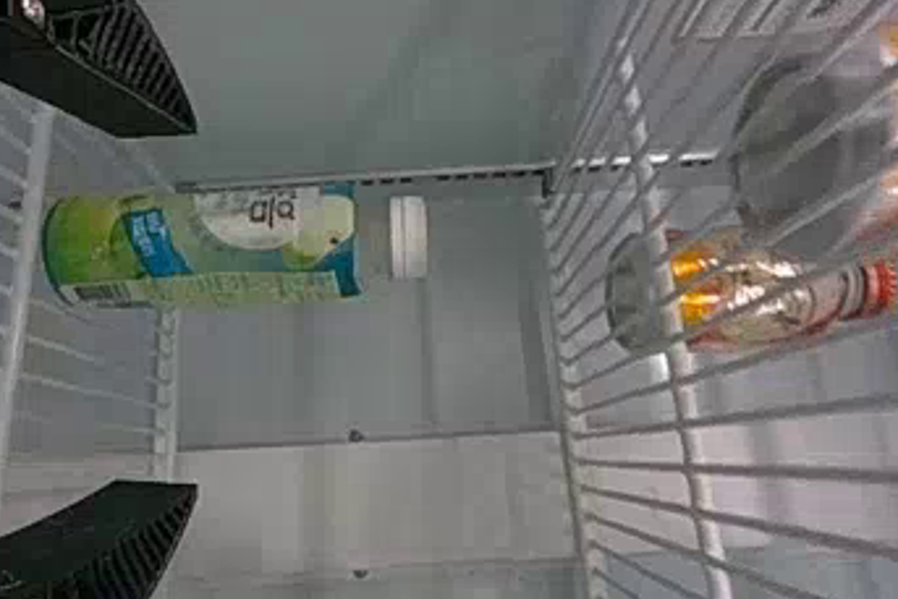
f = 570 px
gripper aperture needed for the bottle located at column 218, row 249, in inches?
around 2.1 inches

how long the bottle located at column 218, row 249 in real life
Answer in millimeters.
around 174 millimeters

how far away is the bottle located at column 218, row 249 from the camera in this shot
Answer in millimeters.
around 256 millimeters

